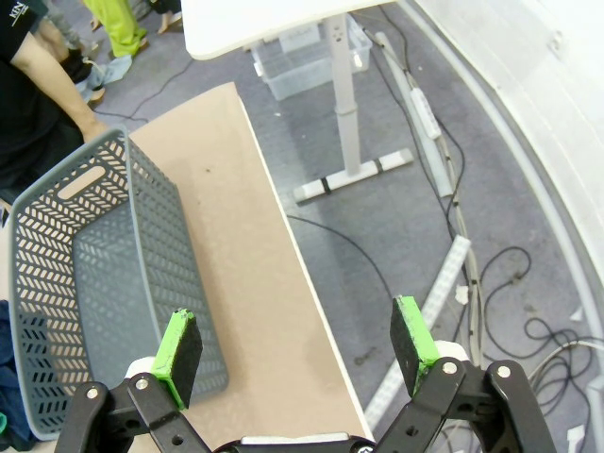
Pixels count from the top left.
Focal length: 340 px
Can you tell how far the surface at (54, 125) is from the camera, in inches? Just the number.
22.7

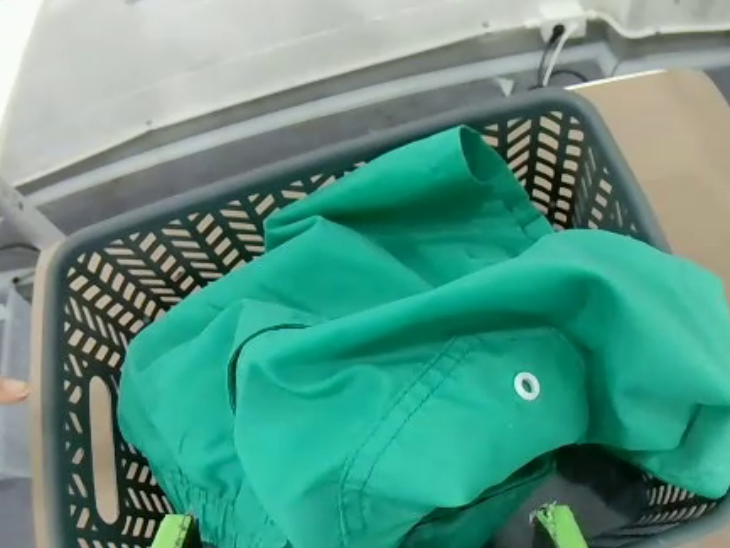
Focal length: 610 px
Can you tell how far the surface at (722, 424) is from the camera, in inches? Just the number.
7.7

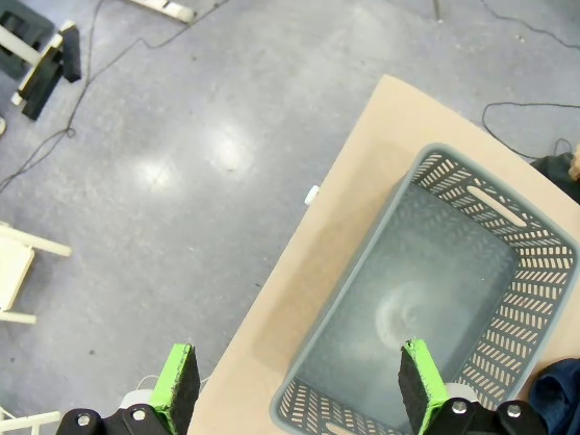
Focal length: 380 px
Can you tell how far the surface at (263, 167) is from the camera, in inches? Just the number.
52.0

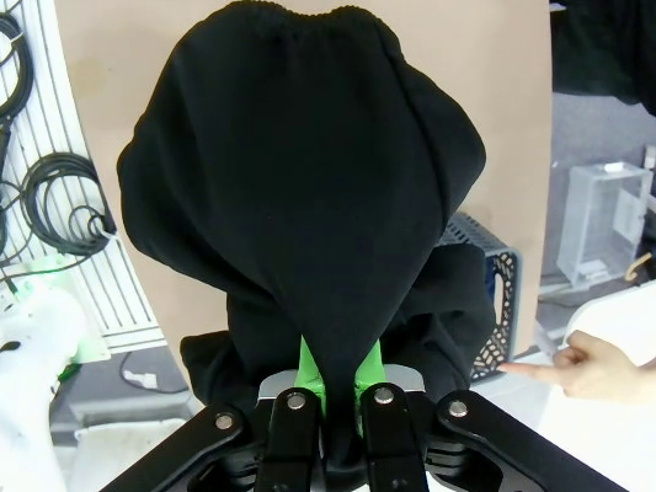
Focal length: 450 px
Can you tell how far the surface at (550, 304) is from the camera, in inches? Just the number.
76.9

